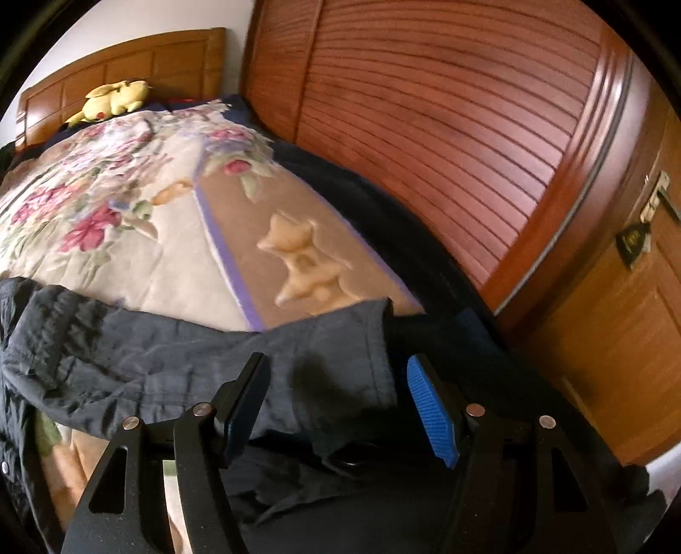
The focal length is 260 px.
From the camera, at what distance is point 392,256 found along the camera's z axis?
11.70 inches

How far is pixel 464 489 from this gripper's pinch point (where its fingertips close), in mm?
94

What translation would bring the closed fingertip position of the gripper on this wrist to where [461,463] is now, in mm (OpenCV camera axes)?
(32, 11, -77)

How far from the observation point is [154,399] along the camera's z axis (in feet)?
0.503

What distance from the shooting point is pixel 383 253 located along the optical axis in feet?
0.979

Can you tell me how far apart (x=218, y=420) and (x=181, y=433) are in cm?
1.2

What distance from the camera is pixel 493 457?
4.7 centimetres

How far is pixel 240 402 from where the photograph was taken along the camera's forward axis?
0.077 m

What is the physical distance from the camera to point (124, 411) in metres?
0.137

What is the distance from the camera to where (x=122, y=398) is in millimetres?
145

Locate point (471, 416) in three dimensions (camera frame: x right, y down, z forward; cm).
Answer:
(4.1, 4.1, 6.6)

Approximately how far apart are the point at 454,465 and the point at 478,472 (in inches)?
0.59

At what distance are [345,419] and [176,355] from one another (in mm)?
152

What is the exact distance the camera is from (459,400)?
7.7 cm

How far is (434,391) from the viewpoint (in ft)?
0.268

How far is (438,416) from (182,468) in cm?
7.6

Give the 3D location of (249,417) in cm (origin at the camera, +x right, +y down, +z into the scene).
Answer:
(-3.1, 4.8, 8.2)

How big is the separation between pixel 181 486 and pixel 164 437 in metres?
0.028

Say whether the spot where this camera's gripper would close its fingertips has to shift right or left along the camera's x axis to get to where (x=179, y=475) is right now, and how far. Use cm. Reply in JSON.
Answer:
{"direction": "left", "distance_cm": 3.8}

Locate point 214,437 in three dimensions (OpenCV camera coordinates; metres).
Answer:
(-0.036, 0.046, 0.063)
